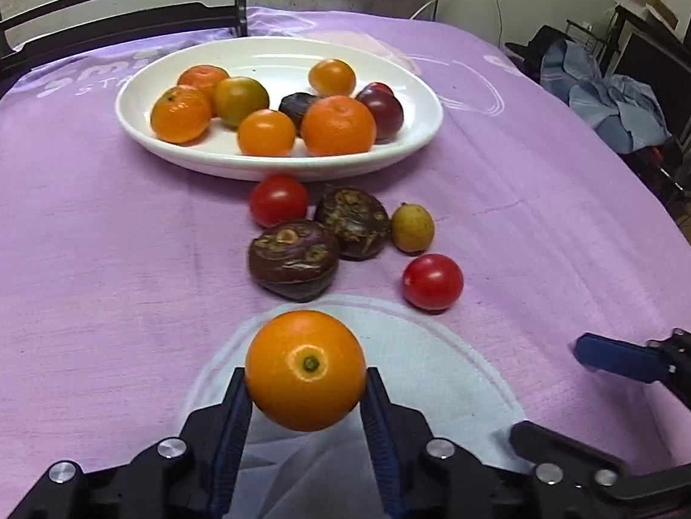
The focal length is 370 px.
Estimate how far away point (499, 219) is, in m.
0.229
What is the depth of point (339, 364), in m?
0.100
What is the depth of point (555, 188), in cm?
25.8
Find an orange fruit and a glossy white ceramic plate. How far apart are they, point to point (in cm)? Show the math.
Orange fruit: pixel (304, 374), depth ~ 9.7 cm
Glossy white ceramic plate: pixel (281, 63), depth ~ 32.8 cm
Gap across the image ~ 25.2 cm
Depth gap = 32.8 - 9.7 = 23.1 cm
Total distance = sqrt(gap across the image**2 + depth gap**2) = sqrt(25.2**2 + 23.1**2) = 34.2 cm
